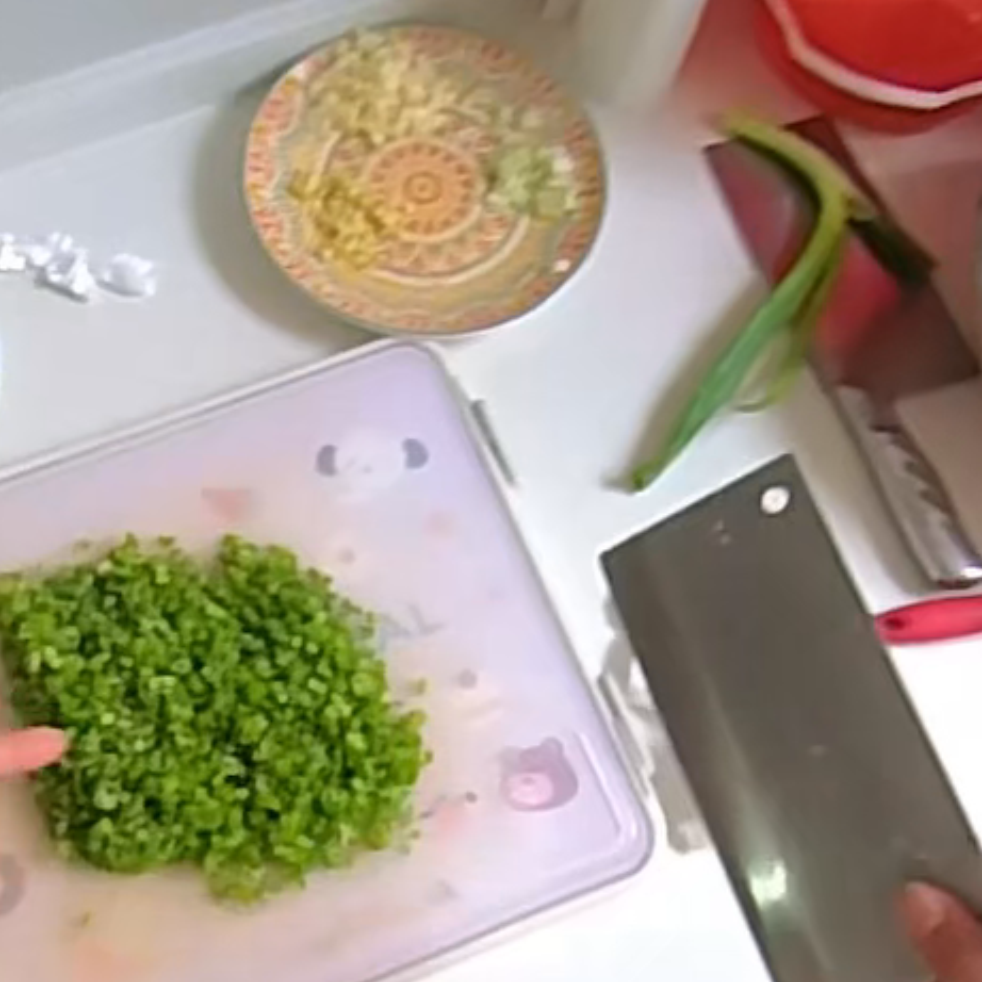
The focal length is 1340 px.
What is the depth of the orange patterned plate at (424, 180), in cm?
78.3
